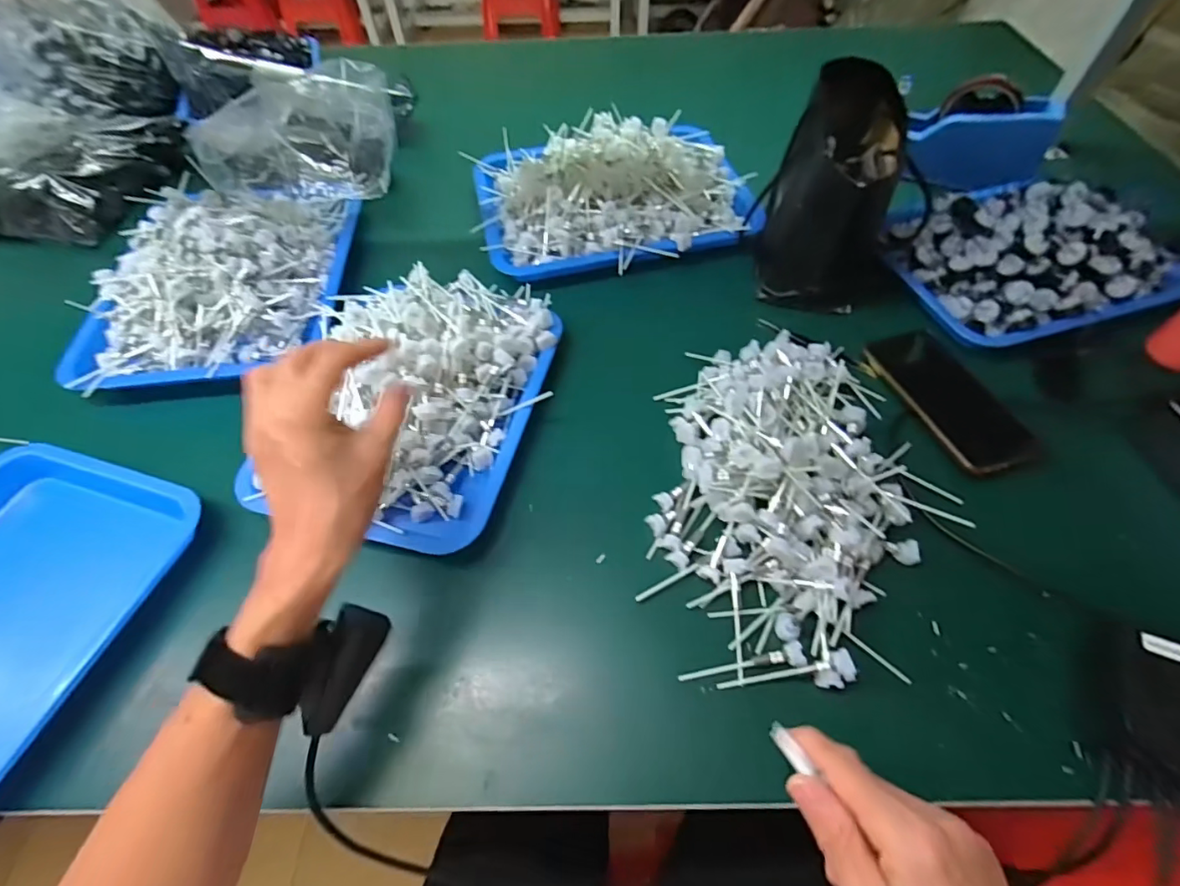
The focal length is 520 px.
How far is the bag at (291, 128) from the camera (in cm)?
63.4
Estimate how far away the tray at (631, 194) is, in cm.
62.5
